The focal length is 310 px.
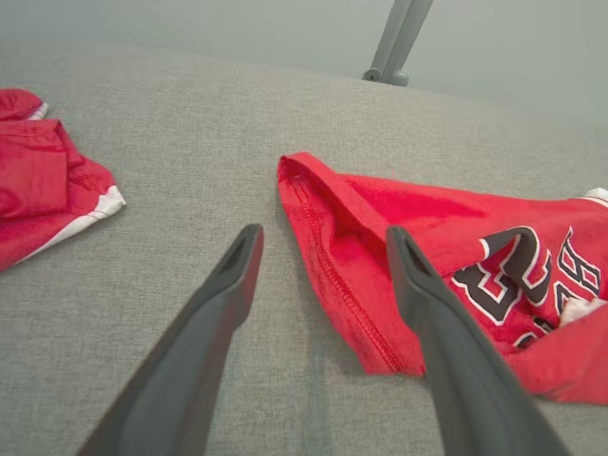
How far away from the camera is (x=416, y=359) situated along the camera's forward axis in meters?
0.15

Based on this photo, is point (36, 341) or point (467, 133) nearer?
point (36, 341)

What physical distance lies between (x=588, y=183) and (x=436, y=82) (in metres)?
0.45

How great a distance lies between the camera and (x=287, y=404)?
0.17 meters

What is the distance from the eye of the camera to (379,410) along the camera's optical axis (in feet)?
0.56

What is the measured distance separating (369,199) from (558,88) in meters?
0.80

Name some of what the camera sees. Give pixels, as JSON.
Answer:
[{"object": "garment", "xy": [475, 265]}]

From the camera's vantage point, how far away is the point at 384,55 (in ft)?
2.04

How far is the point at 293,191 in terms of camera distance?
0.680ft

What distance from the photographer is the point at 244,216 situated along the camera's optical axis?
21.7 centimetres

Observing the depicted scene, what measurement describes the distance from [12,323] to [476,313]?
26.7 centimetres

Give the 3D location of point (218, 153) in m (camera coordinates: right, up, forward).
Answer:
(-0.067, 0.059, 0.244)

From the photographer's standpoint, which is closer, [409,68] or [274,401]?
[274,401]

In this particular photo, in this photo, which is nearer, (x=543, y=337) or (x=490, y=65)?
(x=543, y=337)

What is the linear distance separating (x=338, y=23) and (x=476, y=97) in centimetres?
38.5

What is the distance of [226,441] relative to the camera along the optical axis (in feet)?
0.50

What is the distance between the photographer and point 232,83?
30.5 centimetres

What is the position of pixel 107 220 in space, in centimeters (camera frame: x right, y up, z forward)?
(-12.4, 0.5, 19.7)
